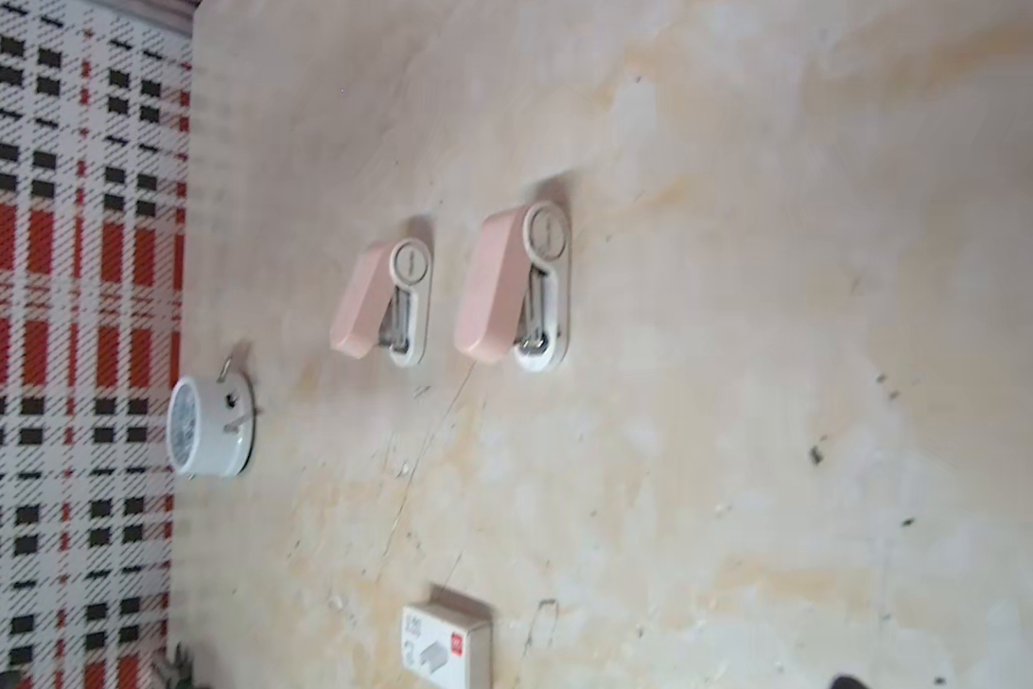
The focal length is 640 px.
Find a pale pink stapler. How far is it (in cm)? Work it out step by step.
Location: (513, 309)
Edge pixels: (508, 354), (534, 203)
Size in pixels = sqrt((534 - 508)^2 + (354 - 203)^2) = 153 px
Physical size: about 6.0 cm
Depth = focal length * physical size / size in pixels = 640 * 6.0 / 153 = 25.1 cm
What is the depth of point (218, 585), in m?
0.601
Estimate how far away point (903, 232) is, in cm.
17.9
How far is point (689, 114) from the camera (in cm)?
23.3
